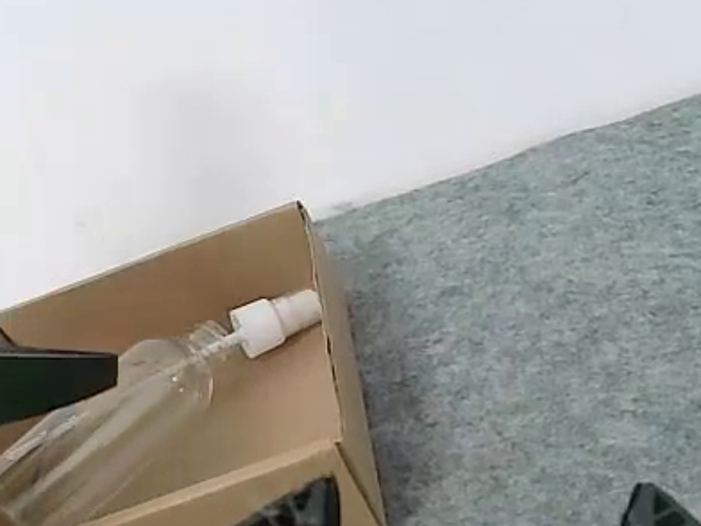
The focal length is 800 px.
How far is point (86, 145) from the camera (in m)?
0.478
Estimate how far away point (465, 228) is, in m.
0.415
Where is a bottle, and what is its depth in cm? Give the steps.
Location: (77, 464)
Endpoints: (12, 523), (299, 291)
Size in the image = √((299 - 12)² + (523 - 291)²) = 369 px
Physical size ≈ 16.4 cm
Depth = focal length × physical size / size in the image = 800 × 16.4 / 369 = 35.6 cm
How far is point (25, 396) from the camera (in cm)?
25.9
